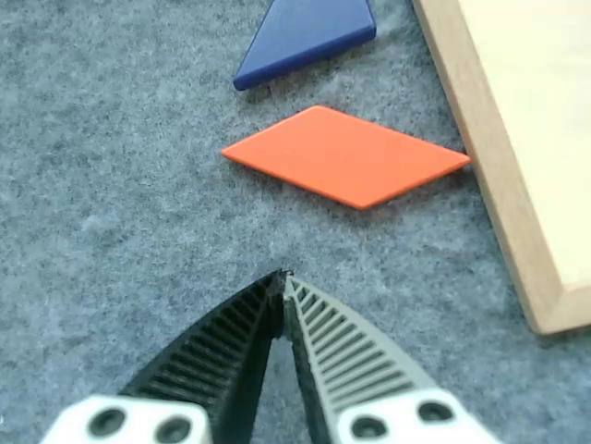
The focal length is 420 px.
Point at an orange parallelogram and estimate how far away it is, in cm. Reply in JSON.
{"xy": [357, 162], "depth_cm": 12.3}
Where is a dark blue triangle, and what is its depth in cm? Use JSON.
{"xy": [300, 32], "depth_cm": 12.8}
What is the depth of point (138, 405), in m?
0.074
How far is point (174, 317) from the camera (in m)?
0.139
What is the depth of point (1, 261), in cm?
15.1
